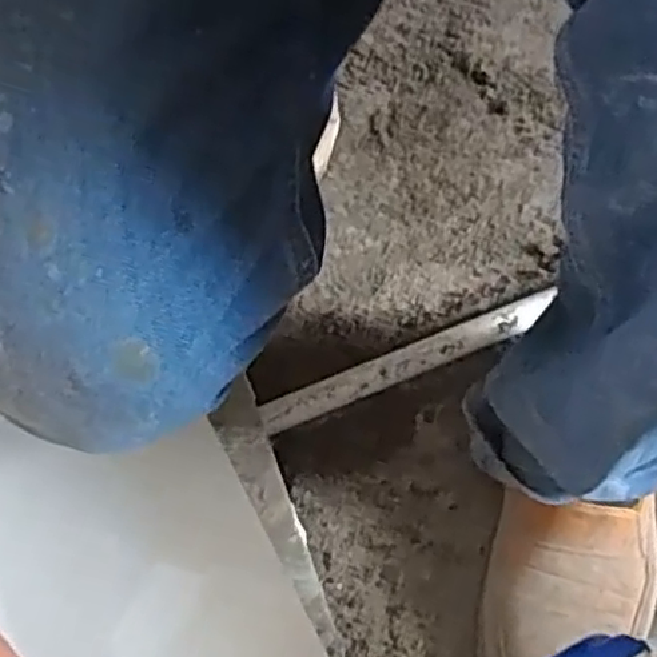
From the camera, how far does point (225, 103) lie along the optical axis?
0.298m

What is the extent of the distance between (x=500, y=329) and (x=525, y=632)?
203mm

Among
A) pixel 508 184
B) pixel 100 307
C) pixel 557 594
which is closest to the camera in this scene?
pixel 100 307

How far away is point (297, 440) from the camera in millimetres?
531

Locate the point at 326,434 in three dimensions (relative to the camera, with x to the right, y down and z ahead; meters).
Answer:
(-0.001, 0.070, 0.537)

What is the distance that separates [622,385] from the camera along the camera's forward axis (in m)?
0.289

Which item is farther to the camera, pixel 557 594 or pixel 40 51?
pixel 557 594

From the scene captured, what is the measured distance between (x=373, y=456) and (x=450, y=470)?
2.00 inches

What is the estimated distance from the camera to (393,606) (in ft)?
1.575

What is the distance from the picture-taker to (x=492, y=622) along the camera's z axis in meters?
0.452

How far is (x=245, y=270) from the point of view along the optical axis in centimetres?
30.5

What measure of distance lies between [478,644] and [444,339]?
0.193 meters

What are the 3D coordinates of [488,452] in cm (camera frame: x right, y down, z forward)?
(9.0, 7.0, 46.1)

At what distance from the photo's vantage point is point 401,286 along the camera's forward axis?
593 mm

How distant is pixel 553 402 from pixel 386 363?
0.649ft

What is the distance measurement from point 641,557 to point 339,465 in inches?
7.36

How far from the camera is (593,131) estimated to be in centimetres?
26.0

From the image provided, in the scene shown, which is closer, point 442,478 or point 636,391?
point 636,391

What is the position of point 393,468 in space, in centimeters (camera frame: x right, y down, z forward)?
(4.2, 9.1, 52.9)

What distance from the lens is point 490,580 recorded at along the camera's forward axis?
46.7 cm

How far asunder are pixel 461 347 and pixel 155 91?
1.037 ft

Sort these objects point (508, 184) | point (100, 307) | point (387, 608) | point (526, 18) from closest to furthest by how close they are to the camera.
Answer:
point (100, 307) → point (387, 608) → point (508, 184) → point (526, 18)
